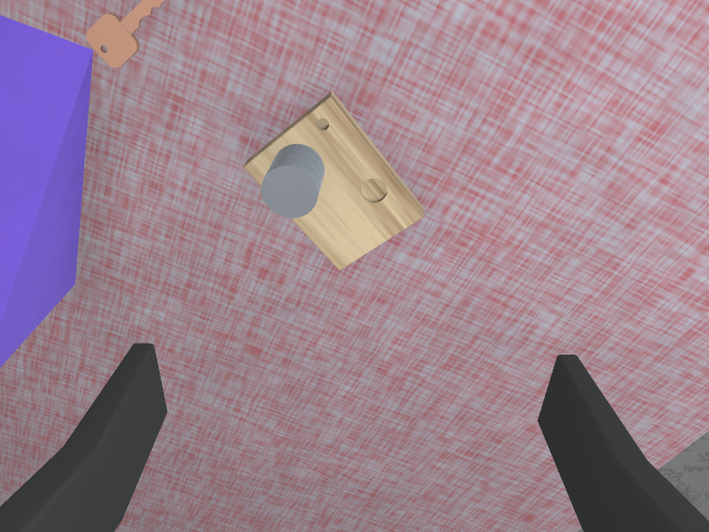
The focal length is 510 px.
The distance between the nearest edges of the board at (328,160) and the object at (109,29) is 8.6 cm.
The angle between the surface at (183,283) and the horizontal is 0°.
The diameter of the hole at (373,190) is 1.7 cm.
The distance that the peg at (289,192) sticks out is 3.5 cm.
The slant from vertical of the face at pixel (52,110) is 58°.
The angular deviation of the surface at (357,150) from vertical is 90°.
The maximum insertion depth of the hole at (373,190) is 0.4 cm.
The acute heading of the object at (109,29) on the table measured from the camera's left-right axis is 36°.
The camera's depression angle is 57°.
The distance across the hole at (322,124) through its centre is 0.7 cm.
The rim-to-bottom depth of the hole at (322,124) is 0.8 cm.
